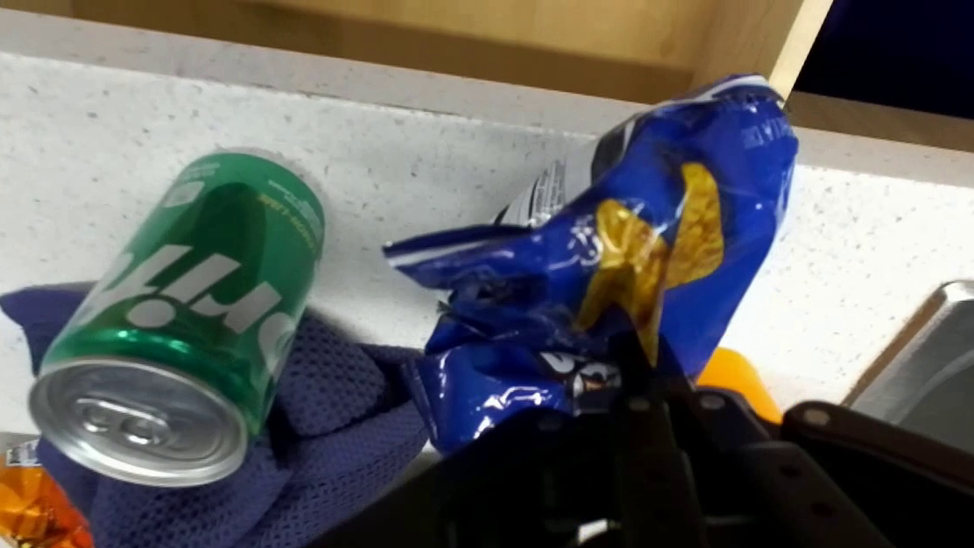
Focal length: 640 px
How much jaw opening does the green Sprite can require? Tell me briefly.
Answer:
The green Sprite can: about 2.1 inches.
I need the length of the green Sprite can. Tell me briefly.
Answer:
It's about 4.5 inches long.
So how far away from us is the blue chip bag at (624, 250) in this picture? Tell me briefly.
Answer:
I'd say 5.2 inches.
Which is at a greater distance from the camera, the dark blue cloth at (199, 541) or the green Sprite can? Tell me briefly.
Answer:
That would be the dark blue cloth.
